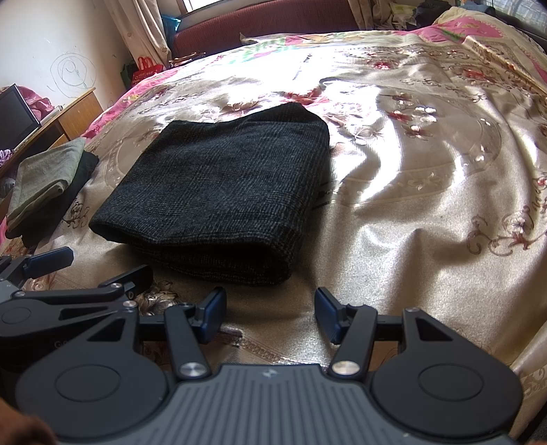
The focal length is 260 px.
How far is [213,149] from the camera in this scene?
0.864 ft

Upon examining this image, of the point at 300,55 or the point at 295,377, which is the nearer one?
the point at 295,377

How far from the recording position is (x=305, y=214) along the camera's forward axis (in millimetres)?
179

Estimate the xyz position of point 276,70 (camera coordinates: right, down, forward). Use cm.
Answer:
(0.8, -40.0, 59.7)

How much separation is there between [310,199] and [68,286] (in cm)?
28.5

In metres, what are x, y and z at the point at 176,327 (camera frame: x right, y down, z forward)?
(-0.033, 0.035, 0.078)

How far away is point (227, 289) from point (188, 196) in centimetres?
9.1

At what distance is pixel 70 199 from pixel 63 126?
119.2 cm

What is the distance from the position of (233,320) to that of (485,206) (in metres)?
0.243

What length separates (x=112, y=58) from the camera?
183.1 centimetres

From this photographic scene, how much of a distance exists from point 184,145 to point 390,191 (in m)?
0.235

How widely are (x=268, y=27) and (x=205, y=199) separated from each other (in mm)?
2193

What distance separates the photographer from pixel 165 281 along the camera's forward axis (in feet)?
0.660

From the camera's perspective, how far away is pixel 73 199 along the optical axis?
39.5 cm

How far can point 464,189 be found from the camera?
0.664 ft

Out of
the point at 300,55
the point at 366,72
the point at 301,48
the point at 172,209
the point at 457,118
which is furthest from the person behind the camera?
the point at 301,48

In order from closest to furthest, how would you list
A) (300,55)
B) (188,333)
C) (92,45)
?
(188,333) → (300,55) → (92,45)

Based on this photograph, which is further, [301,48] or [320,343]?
[301,48]

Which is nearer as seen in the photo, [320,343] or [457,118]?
[320,343]

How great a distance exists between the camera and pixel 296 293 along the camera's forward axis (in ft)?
0.580

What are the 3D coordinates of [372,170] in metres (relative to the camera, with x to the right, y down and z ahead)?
(0.102, -0.054, 0.250)

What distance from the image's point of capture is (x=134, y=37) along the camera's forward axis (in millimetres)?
1720

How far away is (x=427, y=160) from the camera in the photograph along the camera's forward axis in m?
0.244
